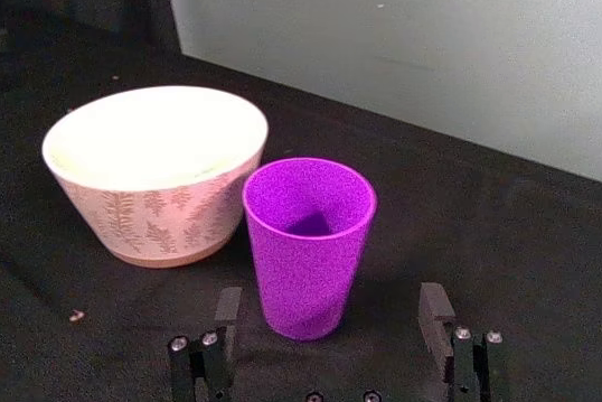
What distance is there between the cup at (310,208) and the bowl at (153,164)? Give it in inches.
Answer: They're about 5.7 inches apart.
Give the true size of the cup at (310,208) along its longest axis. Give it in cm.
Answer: around 9.7 centimetres
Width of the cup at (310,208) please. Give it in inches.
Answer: It's about 2.2 inches across.
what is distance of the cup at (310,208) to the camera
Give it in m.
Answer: Depth: 0.257 metres.
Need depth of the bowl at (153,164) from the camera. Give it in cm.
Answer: Roughly 33.8 centimetres from the viewpoint.
